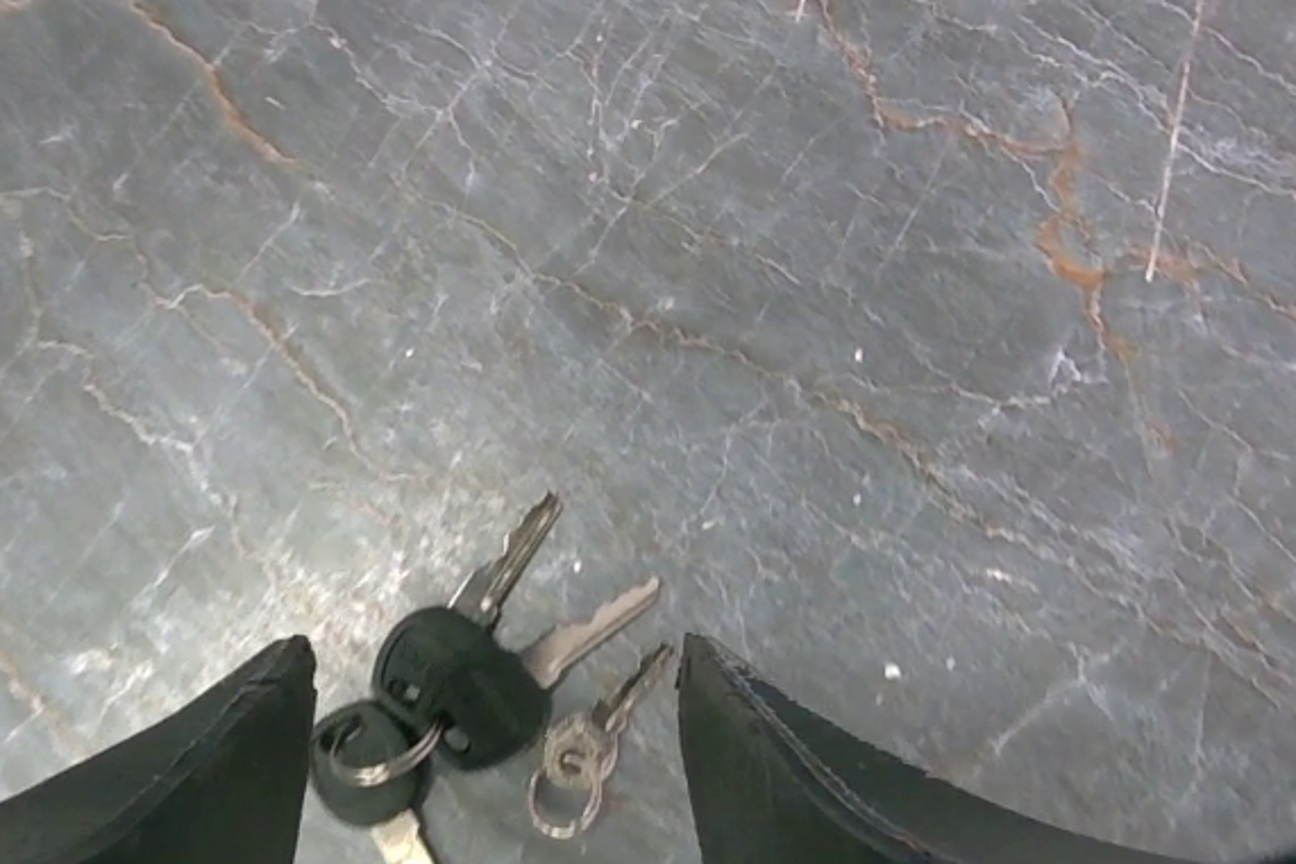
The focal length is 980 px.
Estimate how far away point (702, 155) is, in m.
0.206
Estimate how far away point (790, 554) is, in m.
0.193
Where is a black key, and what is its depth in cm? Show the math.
Position in the image: (364, 729)
Endpoints: (355, 704), (377, 825)
Apparent span = √((377 - 355)² + (825 - 704)²) = 123 px
Actual span ≈ 2.4 cm
Distance = focal length × actual span / apparent span = 980 × 2.4 / 123 = 19.1 cm
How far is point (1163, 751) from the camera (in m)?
0.179
